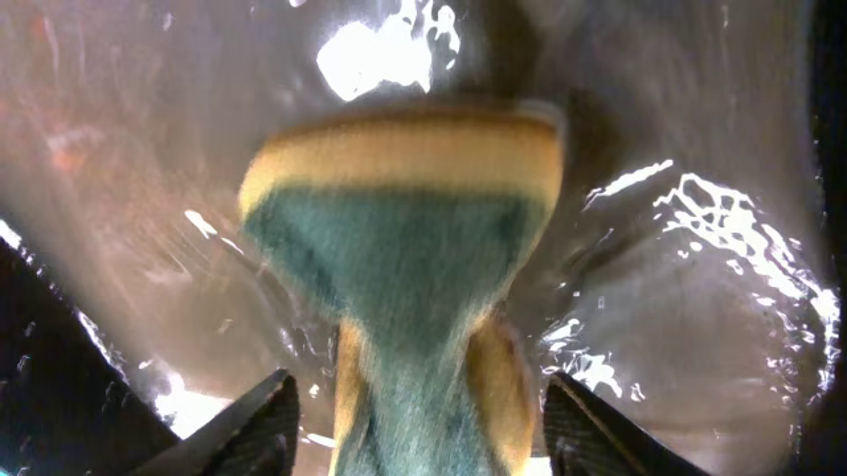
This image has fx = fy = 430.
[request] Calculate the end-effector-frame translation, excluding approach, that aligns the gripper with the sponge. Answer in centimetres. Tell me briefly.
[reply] Slide 0 centimeters left and 5 centimeters up.
